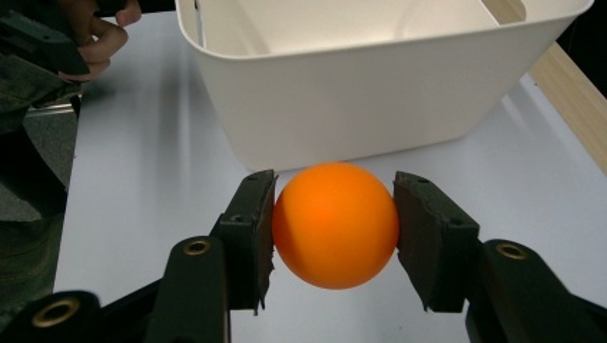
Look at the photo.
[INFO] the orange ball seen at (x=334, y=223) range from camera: 7 centimeters.
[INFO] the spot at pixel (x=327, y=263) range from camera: 7 centimeters.
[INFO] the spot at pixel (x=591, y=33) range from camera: 100 centimeters.
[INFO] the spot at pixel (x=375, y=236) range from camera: 8 centimeters.
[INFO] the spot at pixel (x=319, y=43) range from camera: 37 centimeters.
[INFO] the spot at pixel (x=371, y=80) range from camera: 20 centimeters.
